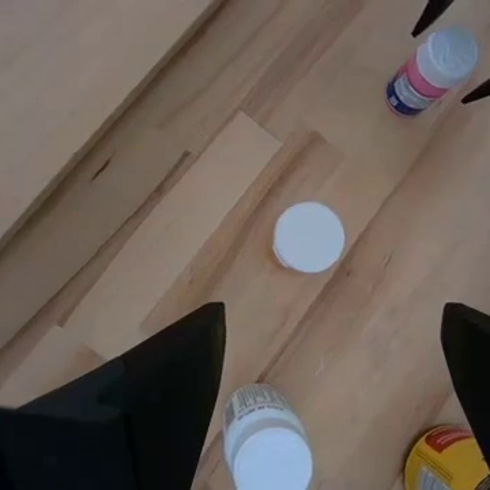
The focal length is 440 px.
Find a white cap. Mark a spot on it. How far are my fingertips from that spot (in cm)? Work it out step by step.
Where the fingertips would meet: pixel (340, 326), depth ≈ 11.0 cm
White cap: pixel (311, 232), depth ≈ 27.8 cm
Forward = object depth - fingertip depth = 27.8 - 11.0 = 16.8 cm
Right of the fingertips ≈ -0.3 cm
Down from the fingertips ≈ -3.0 cm
Total distance = sqrt(forward^2 + right^2 + down^2) = sqrt(16.8^2 + (-0.3)^2 + (-3.0)^2) = 17.1 cm
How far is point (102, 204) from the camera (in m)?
0.317
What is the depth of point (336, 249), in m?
0.281
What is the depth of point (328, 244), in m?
0.280
